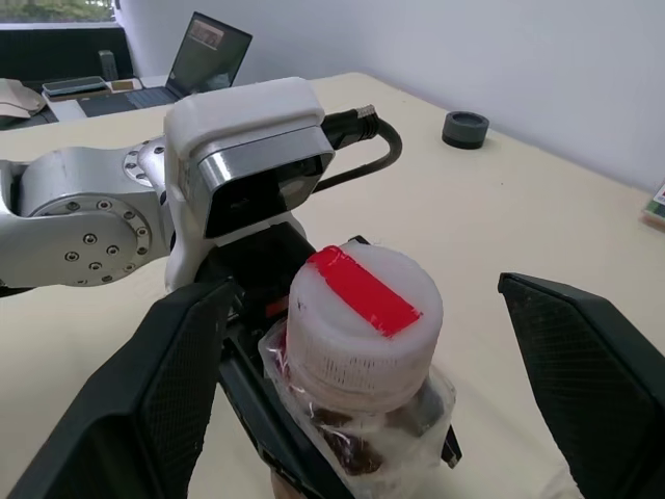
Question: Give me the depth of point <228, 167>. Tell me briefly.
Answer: Point <228, 167> sits about 113 mm away.

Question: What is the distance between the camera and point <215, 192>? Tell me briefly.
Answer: Its depth is about 115 mm.

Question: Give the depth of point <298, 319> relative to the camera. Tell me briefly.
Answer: Somewhere near 103 mm.

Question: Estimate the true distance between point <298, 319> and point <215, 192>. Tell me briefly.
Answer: Roughly 43 mm in a straight line.

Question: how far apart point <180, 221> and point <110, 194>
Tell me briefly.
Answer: approx 66 mm

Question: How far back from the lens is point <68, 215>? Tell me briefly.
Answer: Approximately 185 mm.

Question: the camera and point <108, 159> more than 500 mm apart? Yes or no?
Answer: No.

